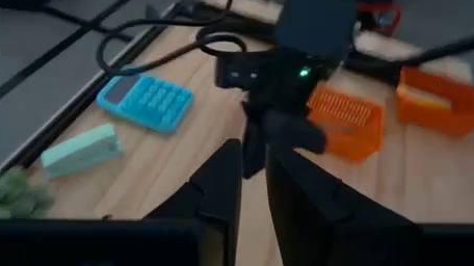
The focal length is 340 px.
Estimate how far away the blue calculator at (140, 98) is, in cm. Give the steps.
Physical size ≈ 15.8 cm
Opposite edges: (106, 86), (184, 114)
Apparent size = √((184 − 106)² + (114 − 86)²) = 83 px
Depth = focal length × physical size ÷ apparent size = 340 × 15.8 ÷ 83 = 64.7 cm
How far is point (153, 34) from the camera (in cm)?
78.6
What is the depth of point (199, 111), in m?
0.640
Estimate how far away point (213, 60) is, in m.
0.749
